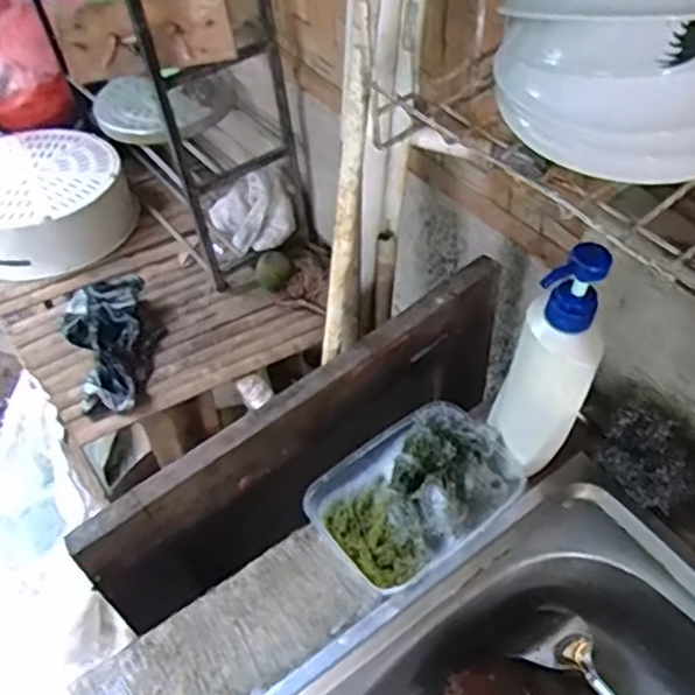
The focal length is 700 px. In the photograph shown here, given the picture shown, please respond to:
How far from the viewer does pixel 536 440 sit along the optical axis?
583mm

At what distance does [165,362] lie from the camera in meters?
1.024

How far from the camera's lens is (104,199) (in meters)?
1.190

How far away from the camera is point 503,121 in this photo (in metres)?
0.466

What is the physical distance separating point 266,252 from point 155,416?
1.113 ft

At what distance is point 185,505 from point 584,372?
1.162ft

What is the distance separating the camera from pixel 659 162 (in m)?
0.421

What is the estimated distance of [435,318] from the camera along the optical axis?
0.713 m

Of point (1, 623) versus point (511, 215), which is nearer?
point (511, 215)

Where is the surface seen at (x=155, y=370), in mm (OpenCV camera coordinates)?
(-275, 33, 1011)

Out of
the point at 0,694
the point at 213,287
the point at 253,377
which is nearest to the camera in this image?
the point at 253,377

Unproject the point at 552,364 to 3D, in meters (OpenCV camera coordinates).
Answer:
(0.151, 0.012, 0.520)

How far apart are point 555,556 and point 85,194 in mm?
954

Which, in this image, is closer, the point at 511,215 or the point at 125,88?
the point at 511,215

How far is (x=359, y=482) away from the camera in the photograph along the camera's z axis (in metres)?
0.630

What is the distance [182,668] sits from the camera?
1.780 ft

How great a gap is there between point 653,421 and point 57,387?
0.784 m

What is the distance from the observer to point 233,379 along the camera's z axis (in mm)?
1016

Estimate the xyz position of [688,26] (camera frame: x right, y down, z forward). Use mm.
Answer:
(188, -177, 387)

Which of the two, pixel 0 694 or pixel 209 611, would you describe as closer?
pixel 209 611

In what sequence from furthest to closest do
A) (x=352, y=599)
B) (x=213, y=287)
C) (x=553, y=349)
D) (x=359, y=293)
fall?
(x=213, y=287)
(x=359, y=293)
(x=352, y=599)
(x=553, y=349)

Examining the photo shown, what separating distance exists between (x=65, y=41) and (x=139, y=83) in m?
0.286

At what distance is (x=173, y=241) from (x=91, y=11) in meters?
0.465
